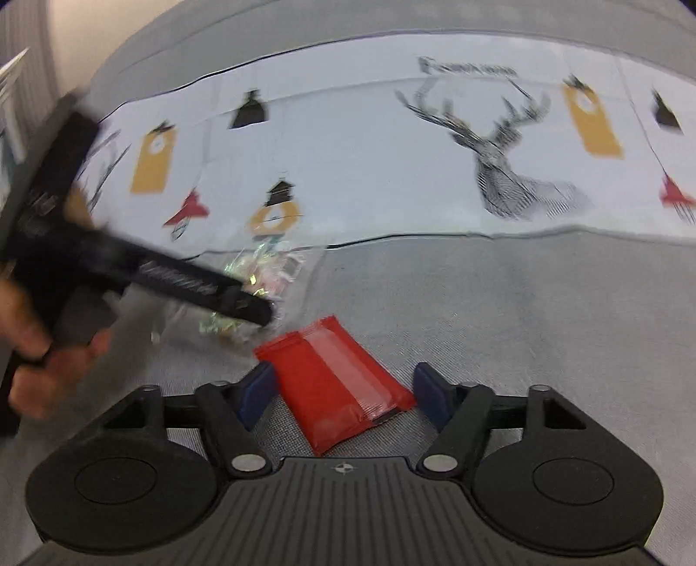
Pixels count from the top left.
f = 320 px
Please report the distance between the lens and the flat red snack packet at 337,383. 16.0 cm
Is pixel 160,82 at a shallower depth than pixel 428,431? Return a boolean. False
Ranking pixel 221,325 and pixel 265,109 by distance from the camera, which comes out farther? Pixel 265,109
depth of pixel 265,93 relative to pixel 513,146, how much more 8.4 cm
